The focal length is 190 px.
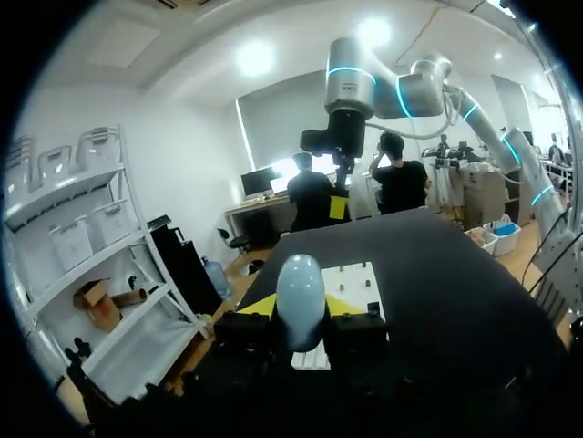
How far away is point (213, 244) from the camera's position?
2219 millimetres

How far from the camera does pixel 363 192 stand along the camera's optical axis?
105.15 inches

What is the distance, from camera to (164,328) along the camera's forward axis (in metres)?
1.140

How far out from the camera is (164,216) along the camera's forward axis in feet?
4.571

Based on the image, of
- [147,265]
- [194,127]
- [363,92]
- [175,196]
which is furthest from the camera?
[194,127]

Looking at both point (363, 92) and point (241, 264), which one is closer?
point (363, 92)

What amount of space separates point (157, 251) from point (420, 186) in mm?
2172

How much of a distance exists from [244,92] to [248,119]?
0.455m

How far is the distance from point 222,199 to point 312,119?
5.593 ft

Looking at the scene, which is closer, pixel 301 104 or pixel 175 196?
pixel 175 196

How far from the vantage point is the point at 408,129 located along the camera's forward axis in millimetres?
2247

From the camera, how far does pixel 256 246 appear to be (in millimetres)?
2930

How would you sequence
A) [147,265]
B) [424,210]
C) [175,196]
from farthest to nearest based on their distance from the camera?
[175,196], [147,265], [424,210]

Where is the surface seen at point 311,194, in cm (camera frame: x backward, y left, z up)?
(-178.4, -11.0, 26.6)

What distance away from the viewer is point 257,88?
234.9cm

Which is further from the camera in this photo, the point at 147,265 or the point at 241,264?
the point at 241,264

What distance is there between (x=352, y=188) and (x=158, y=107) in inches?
110.72

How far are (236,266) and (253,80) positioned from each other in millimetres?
2592

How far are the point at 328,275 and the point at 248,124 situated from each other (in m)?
2.902

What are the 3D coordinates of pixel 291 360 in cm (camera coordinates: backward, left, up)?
(-25.5, 1.5, -22.5)

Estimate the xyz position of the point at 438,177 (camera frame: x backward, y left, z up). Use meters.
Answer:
(-2.061, -1.884, 0.622)

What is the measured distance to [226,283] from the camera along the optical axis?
1792 mm

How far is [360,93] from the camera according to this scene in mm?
257
